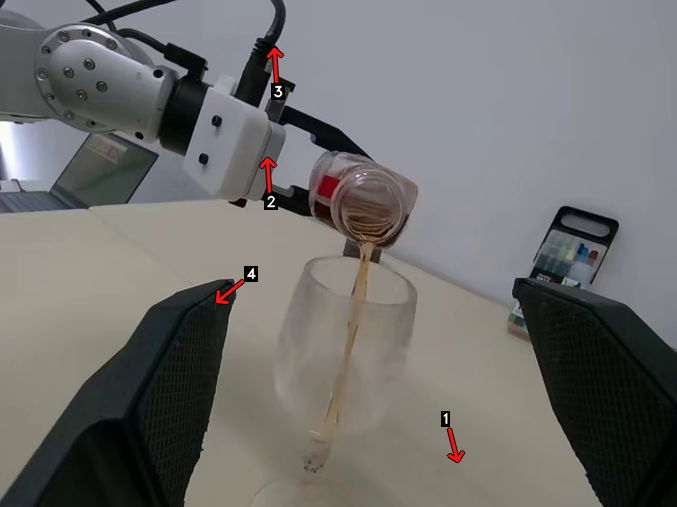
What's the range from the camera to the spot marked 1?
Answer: approximately 32.2 centimetres
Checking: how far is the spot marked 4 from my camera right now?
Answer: approximately 8.8 centimetres
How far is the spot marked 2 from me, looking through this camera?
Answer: approximately 20.1 centimetres
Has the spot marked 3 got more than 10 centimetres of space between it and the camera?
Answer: yes
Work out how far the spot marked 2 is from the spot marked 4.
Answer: approximately 12.6 centimetres
